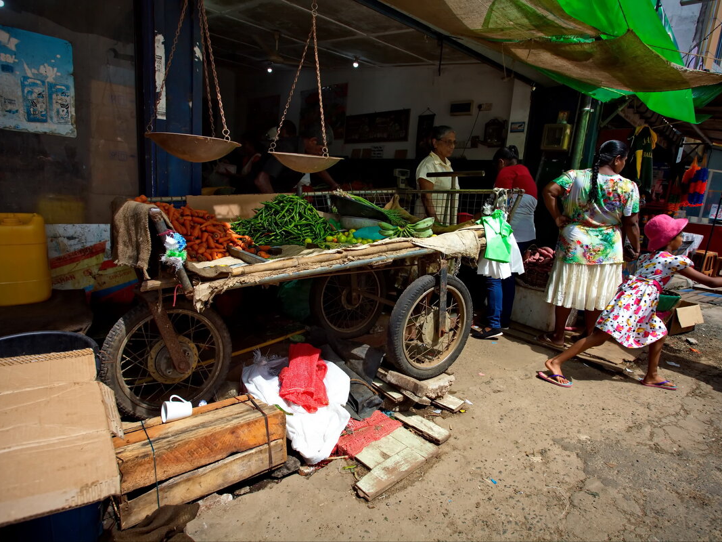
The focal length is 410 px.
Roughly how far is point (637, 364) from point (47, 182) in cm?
613

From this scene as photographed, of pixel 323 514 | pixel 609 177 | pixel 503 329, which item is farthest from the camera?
pixel 503 329

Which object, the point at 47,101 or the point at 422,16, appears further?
the point at 422,16

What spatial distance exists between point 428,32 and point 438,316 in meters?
4.09

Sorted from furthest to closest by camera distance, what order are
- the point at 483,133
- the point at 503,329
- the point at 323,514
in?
the point at 483,133
the point at 503,329
the point at 323,514

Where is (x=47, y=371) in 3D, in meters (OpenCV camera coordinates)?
(-1.58, 0.51, 2.09)

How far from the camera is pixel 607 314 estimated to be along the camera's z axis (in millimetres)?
3892

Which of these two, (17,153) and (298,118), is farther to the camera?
(298,118)

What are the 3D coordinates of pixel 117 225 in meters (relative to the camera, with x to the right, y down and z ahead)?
(-1.43, -0.27, 2.44)

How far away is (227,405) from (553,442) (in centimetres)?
237

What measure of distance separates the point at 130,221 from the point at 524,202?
4347 mm

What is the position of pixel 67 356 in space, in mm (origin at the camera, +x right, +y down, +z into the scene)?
(-1584, 459, 2239)

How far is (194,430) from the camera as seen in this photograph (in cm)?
227

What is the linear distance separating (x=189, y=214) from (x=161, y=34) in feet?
5.82

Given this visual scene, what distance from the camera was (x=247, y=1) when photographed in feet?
17.8

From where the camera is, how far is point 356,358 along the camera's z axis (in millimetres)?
3481

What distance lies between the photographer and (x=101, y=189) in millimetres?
3629

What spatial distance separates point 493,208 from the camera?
12.8 ft

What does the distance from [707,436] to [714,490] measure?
80 cm

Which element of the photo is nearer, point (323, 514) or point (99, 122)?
point (323, 514)

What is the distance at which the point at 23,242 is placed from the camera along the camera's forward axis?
307 cm

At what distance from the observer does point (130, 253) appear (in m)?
2.41

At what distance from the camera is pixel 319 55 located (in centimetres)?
775
